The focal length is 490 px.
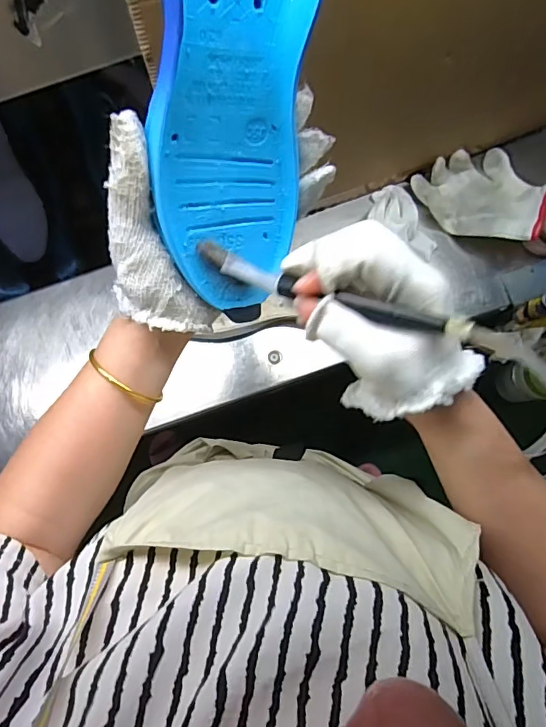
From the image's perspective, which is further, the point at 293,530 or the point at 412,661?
the point at 293,530

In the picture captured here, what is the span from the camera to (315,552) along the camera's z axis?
0.237 metres

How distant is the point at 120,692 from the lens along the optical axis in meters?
0.175

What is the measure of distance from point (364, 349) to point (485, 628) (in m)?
0.146

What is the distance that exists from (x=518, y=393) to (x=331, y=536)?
0.640 metres

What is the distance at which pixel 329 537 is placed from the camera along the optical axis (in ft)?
0.807

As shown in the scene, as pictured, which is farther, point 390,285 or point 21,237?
point 21,237

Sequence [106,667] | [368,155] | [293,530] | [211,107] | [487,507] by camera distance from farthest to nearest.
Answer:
[368,155] → [487,507] → [211,107] → [293,530] → [106,667]

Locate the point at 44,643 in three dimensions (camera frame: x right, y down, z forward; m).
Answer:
(-0.110, 0.135, 0.218)

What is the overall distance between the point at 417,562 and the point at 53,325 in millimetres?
581

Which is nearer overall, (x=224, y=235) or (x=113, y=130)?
(x=113, y=130)

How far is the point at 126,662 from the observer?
0.607ft

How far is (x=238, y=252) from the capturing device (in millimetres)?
325

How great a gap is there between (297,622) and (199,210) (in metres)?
0.233

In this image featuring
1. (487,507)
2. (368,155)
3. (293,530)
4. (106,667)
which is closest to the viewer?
(106,667)

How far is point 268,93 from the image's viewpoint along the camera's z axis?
0.916 ft

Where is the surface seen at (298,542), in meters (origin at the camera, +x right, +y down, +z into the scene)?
(0.013, 0.090, 0.241)

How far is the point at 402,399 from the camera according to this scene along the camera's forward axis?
278 millimetres

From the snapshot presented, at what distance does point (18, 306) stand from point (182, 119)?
50.6cm

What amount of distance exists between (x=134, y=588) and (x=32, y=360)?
51.6 centimetres

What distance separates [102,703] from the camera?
0.564 ft

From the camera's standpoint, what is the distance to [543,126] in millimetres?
749

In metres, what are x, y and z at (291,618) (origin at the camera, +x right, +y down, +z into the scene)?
(0.008, 0.107, 0.199)
